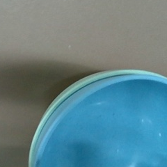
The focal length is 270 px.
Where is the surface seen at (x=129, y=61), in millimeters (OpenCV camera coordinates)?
(40, -19, 239)

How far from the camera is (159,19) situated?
0.771 feet

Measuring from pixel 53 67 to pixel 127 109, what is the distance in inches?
2.70

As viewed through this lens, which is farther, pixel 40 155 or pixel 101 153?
pixel 101 153

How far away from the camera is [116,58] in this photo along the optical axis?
235 mm

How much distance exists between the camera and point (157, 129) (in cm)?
21.1

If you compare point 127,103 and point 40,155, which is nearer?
point 40,155

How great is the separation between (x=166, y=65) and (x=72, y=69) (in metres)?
0.085

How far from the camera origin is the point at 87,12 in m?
0.219

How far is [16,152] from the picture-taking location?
0.770 ft

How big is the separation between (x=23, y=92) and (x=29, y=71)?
19mm

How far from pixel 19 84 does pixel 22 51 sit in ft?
0.090

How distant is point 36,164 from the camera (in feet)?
0.548

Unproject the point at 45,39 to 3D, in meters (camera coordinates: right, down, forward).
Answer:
(-0.031, -0.036, 0.216)

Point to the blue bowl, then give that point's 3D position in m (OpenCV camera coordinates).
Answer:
(134, 141), at (0.039, 0.046, 0.217)

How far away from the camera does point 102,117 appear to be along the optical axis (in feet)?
0.694

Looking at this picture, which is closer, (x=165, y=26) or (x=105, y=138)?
(x=105, y=138)

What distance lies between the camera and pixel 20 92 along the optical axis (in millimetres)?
222
